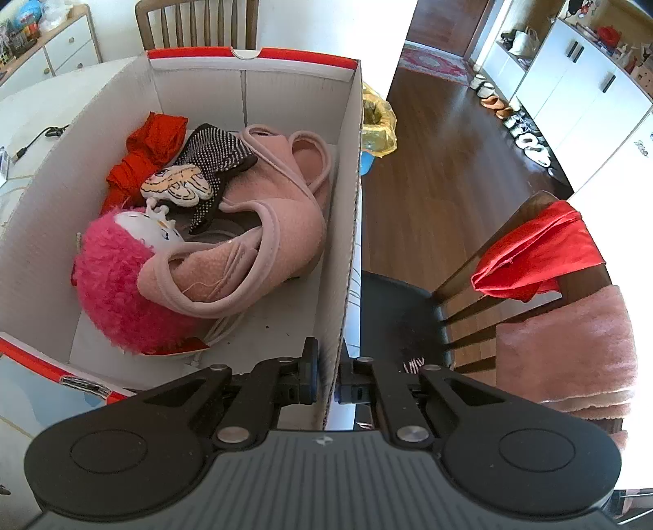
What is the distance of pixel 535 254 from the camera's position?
1.101 ft

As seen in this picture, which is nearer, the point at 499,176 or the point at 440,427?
the point at 440,427

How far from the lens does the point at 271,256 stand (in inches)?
5.46

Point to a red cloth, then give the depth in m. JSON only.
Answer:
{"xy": [151, 151], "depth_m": 0.224}

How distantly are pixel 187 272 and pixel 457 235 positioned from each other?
50.27 inches

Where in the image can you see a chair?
[465, 277]

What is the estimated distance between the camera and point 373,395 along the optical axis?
0.09 m

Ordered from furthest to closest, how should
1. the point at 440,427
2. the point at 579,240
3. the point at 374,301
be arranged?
the point at 374,301
the point at 579,240
the point at 440,427

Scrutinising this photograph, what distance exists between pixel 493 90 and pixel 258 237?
2532 mm

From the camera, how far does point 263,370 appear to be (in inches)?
3.46

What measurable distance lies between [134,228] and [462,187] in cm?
150.3

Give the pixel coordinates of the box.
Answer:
(347, 253)

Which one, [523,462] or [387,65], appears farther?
[387,65]

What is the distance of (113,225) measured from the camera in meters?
0.14

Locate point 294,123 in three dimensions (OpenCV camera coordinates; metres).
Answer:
(-0.030, -0.151, 0.280)

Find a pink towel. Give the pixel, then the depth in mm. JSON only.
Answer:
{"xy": [567, 351], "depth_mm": 275}

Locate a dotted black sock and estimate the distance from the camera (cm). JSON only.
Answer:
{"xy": [216, 151], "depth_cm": 22.3}

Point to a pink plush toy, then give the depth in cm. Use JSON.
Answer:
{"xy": [118, 294], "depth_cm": 13.1}

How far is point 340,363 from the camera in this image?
0.336 feet

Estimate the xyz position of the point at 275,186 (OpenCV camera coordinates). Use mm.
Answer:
(-35, -62, 209)

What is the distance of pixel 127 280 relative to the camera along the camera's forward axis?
13.1 centimetres

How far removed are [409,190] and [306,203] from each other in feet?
4.00

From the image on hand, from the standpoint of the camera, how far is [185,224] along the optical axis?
0.21m
